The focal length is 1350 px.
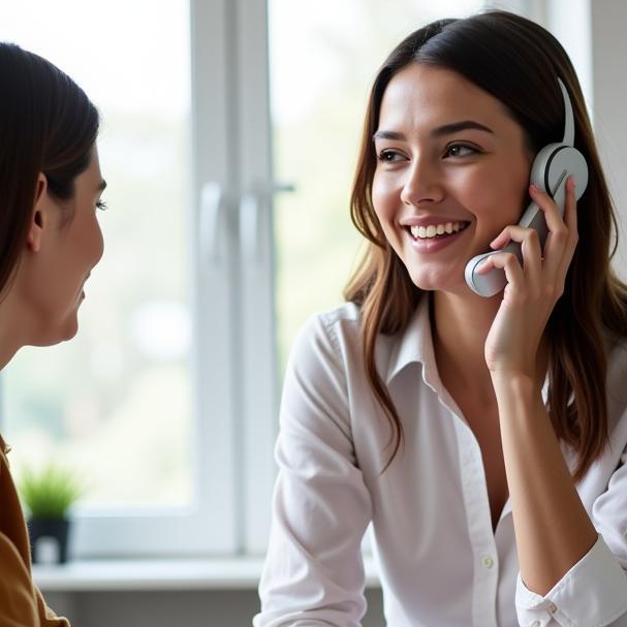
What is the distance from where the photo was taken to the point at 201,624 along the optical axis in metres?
2.80

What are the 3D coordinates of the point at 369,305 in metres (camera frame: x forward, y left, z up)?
(1.95, -0.08, 0.01)

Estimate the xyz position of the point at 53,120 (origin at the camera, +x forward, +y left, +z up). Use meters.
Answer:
(1.28, 0.25, 0.18)

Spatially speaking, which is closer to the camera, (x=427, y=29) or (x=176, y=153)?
(x=427, y=29)

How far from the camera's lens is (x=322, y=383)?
6.18ft

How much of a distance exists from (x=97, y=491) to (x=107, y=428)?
0.14m

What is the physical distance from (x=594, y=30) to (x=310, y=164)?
2.17 feet

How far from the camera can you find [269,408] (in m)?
2.94

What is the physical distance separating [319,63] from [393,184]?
119 centimetres

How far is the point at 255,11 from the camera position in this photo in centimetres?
295

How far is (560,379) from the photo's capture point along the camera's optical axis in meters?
1.82

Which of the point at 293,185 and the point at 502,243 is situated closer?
the point at 502,243

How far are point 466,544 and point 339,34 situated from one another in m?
1.51

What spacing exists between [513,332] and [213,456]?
4.40ft

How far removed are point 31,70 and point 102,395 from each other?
5.88 ft

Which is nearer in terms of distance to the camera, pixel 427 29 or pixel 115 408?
pixel 427 29

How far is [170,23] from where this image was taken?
2.99 m

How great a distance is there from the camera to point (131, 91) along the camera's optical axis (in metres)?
3.00

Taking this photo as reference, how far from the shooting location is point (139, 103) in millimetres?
2995

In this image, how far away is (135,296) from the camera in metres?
3.00

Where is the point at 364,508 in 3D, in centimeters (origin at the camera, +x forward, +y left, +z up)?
(183, -7, -26)
